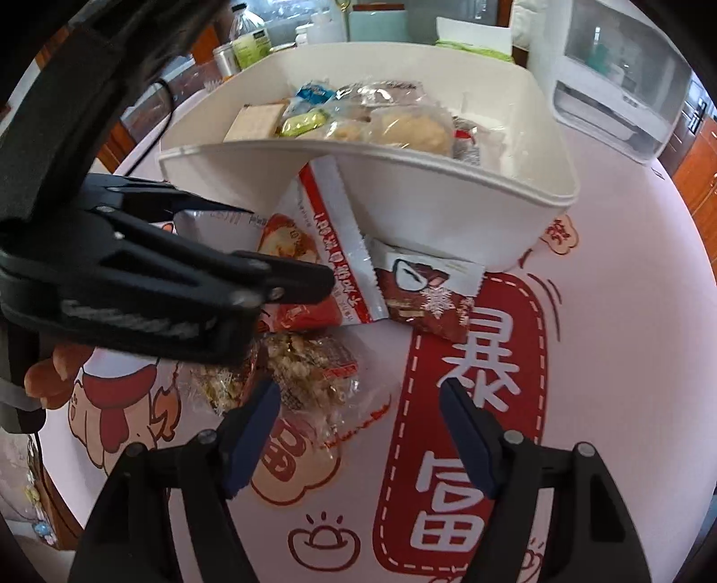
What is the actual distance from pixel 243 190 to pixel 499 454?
0.210m

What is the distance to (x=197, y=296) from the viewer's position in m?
0.059

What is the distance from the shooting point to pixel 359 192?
13.9 cm

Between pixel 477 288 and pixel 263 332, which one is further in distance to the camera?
pixel 477 288

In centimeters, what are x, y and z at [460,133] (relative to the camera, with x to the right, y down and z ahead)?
(7.3, -12.7, 15.9)

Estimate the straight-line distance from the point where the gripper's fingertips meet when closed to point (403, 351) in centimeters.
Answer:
4.1

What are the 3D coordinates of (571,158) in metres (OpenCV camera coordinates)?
(0.115, -0.081, 0.097)

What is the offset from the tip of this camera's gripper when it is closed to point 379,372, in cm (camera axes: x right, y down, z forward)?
(1.1, 0.1, 2.7)

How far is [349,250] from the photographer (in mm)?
142

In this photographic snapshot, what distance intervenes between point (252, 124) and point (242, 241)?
167mm

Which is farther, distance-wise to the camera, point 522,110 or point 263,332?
point 522,110

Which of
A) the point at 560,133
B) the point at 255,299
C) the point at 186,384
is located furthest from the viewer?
the point at 186,384

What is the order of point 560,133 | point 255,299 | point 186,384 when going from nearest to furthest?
point 255,299 < point 560,133 < point 186,384

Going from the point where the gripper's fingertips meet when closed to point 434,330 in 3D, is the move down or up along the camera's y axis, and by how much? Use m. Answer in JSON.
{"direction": "up", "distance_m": 0.024}

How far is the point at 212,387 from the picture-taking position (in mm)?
129

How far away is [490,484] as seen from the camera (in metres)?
0.061

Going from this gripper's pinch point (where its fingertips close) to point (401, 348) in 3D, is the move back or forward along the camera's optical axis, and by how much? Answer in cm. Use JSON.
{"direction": "forward", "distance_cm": 3.1}

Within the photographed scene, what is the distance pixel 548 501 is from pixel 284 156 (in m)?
0.261

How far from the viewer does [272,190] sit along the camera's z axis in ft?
0.535

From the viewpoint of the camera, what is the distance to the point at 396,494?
0.128 m

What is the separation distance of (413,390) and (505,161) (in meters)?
0.228

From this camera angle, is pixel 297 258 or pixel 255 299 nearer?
pixel 255 299

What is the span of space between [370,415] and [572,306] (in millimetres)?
162

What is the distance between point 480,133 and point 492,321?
0.155m

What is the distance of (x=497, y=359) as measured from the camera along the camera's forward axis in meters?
0.151

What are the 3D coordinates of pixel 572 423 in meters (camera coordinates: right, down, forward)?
(0.140, 0.075, 0.127)

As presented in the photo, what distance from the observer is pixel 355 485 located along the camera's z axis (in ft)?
0.435
